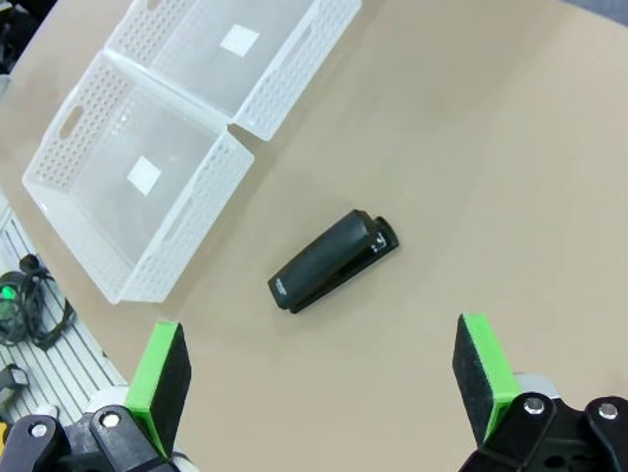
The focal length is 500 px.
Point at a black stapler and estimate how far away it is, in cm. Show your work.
Position in the image: (358, 239)
Edges: (274, 296), (385, 221)
Apparent size = sqrt((385 - 274)^2 + (296 - 221)^2) = 134 px
True size ≈ 11.9 cm
Depth = focal length * true size / apparent size = 500 * 11.9 / 134 = 44.4 cm
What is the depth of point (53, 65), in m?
0.823
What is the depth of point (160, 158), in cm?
60.9
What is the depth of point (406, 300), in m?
0.423
